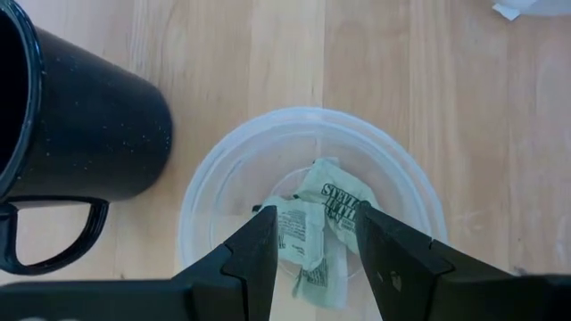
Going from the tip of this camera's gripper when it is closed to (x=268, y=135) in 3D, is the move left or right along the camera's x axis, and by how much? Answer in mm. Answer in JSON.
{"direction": "left", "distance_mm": 18}

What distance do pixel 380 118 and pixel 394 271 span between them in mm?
102

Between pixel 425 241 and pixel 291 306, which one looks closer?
pixel 425 241

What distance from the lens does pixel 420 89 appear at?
155 millimetres

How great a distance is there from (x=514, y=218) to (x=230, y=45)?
187mm

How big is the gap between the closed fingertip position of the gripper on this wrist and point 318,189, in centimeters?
4.7

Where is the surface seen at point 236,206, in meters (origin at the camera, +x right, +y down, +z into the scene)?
(-0.027, 0.022, 0.150)

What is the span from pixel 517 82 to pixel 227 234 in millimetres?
164

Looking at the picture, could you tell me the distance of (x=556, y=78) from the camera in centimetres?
13.9

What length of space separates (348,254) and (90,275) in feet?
0.595

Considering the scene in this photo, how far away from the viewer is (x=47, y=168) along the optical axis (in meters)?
0.120

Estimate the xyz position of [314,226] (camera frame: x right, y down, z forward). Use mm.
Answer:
(13, 32, 147)

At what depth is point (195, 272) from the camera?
0.060m

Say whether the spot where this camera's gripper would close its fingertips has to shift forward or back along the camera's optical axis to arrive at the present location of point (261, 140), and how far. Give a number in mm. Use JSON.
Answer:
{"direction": "forward", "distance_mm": 20}

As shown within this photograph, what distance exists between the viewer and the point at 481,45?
14.9 cm

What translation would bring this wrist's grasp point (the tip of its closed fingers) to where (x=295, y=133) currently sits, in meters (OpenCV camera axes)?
(-0.007, -0.032, 0.016)

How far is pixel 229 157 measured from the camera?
0.131 meters

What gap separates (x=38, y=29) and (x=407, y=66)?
0.172 meters

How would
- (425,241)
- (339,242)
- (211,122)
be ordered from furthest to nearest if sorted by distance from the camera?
1. (211,122)
2. (339,242)
3. (425,241)

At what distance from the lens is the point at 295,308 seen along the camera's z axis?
0.536ft

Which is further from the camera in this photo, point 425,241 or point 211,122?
point 211,122

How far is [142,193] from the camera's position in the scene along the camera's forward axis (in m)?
0.197

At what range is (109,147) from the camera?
147 mm

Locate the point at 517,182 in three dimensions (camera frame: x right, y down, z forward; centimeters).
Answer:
(11.3, 0.9, 14.0)

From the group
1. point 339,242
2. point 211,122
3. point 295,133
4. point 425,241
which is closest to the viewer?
point 425,241

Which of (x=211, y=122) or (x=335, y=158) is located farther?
(x=211, y=122)

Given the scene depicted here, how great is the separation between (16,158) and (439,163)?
18.6 cm
